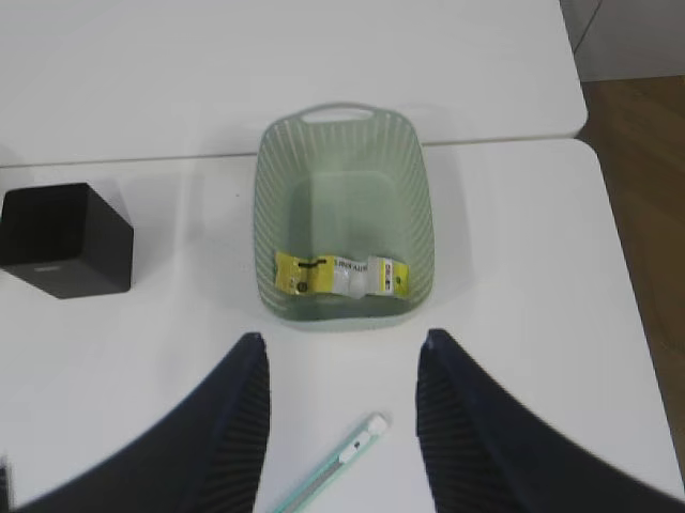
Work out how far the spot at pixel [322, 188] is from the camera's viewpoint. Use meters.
0.566m
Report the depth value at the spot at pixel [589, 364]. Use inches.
18.9in
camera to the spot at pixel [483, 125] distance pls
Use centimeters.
58.7cm
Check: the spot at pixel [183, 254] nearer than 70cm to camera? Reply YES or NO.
YES
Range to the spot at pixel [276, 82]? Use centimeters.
62.6cm
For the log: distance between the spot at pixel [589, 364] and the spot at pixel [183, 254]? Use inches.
16.0in
